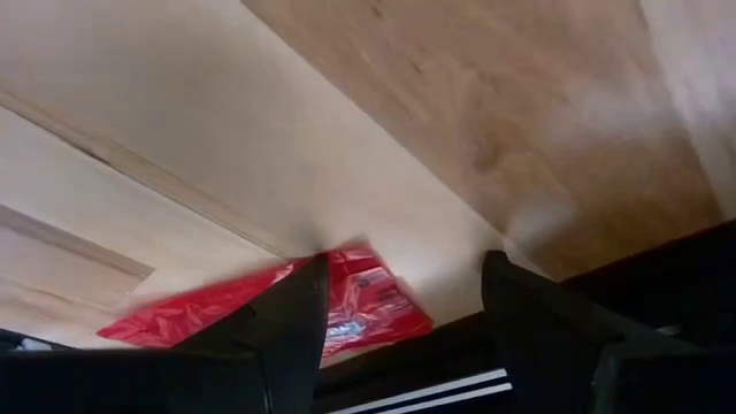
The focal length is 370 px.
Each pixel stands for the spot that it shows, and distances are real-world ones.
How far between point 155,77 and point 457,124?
59mm

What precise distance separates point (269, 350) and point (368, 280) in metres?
0.053

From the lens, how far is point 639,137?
0.077 meters

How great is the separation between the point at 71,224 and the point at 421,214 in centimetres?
9.6

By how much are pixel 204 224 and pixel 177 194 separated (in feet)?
0.038

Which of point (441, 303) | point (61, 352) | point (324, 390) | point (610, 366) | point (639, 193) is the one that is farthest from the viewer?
point (324, 390)

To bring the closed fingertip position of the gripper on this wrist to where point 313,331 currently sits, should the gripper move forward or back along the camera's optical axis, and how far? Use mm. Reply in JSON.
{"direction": "back", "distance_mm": 24}

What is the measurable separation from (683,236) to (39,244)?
18.4cm

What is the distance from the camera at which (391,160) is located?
0.081 m

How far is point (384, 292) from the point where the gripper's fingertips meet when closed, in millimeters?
13

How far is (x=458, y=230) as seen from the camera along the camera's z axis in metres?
0.100

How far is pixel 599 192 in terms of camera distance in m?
0.089

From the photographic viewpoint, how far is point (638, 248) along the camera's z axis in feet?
0.342

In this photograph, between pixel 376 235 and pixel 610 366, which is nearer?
pixel 610 366

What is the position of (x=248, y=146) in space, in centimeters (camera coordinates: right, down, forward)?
(-2.7, -1.3, 7.9)

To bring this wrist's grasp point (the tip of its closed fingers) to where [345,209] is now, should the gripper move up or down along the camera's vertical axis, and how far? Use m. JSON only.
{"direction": "up", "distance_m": 0.018}

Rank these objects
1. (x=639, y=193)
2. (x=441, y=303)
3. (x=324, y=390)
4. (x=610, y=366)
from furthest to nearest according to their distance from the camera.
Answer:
(x=324, y=390), (x=441, y=303), (x=639, y=193), (x=610, y=366)

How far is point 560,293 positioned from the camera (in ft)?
0.259

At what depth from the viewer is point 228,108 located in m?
0.073

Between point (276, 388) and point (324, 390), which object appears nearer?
point (276, 388)

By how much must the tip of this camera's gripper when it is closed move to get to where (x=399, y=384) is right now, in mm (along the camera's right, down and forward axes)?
(-2, 47, 28)

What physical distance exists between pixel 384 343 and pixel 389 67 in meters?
0.105

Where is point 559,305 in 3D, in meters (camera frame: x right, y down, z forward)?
(0.036, 0.019, 0.073)

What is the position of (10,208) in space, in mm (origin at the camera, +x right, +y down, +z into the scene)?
(-98, 0, 99)

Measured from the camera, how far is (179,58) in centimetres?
6.7

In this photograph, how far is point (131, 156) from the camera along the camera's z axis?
0.083m

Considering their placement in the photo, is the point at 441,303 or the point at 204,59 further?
the point at 441,303
